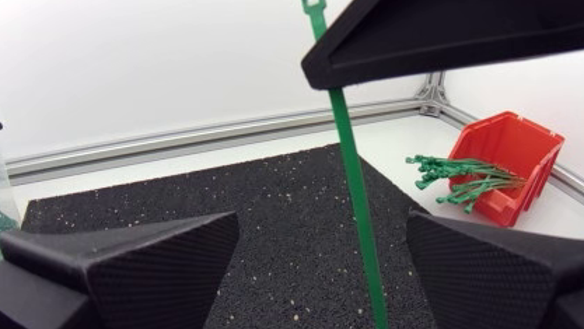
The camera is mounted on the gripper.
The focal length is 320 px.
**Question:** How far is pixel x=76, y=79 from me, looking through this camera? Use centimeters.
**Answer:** 46.5 centimeters

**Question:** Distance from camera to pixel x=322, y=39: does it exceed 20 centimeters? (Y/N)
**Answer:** N

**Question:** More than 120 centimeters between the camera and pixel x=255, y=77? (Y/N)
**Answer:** N

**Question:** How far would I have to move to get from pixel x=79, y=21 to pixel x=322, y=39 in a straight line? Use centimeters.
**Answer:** 54.7 centimeters

